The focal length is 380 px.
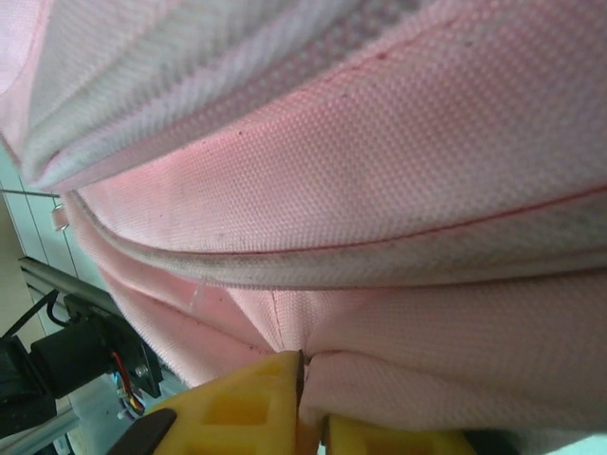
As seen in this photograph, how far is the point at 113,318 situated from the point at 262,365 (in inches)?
14.31

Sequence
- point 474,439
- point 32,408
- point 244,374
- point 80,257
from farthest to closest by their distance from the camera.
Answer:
point 80,257 > point 32,408 > point 244,374 > point 474,439

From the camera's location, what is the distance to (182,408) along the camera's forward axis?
0.208 ft

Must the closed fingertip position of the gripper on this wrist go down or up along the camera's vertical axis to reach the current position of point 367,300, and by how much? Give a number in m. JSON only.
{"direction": "up", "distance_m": 0.020}

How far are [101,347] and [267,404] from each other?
1.283ft

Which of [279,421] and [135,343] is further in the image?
[135,343]

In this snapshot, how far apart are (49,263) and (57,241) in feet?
0.243

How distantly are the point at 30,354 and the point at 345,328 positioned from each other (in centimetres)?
40.6

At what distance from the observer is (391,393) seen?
63 millimetres

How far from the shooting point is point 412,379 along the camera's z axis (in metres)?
0.065

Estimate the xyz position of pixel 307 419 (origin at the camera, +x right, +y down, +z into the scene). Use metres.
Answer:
(0.001, 0.033, 0.064)

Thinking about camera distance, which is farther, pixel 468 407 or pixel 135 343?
pixel 135 343

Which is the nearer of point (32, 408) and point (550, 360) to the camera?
point (550, 360)

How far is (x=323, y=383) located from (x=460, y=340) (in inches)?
0.99

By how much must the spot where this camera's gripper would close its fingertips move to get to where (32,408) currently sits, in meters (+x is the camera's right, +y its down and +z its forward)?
(-0.240, 0.121, 0.233)

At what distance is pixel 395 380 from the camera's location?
6.5 cm

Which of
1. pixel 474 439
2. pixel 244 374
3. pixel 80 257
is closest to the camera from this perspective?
pixel 474 439

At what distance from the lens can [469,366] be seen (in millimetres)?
61

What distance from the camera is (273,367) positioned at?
0.257ft

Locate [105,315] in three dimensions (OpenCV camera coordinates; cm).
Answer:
(-20.8, 8.8, 39.3)

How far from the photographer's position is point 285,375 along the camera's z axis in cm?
7.4

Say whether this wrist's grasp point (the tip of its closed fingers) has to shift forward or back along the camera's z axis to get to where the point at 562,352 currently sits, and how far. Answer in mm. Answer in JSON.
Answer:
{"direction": "back", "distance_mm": 37}

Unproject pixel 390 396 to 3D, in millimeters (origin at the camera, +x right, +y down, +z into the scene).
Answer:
(15, 28, 63)

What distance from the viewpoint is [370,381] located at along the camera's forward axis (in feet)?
0.215

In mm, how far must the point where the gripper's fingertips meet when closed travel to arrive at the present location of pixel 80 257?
397

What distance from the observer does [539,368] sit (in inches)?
2.23

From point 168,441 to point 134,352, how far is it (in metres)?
0.368
